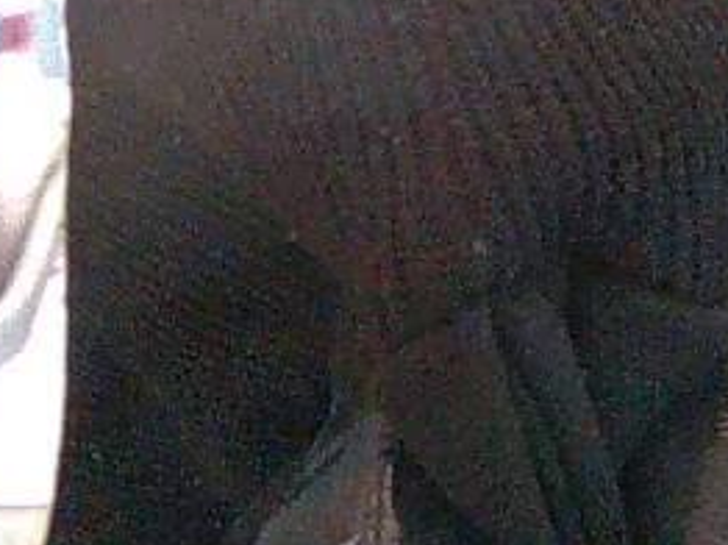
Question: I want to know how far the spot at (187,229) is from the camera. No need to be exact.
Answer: Approx. 9 centimeters.

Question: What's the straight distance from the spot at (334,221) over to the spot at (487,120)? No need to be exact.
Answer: Approx. 1 centimeter.

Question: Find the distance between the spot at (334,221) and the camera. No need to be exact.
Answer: Approx. 7 centimeters.

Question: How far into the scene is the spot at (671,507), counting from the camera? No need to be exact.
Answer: Approx. 6 centimeters.

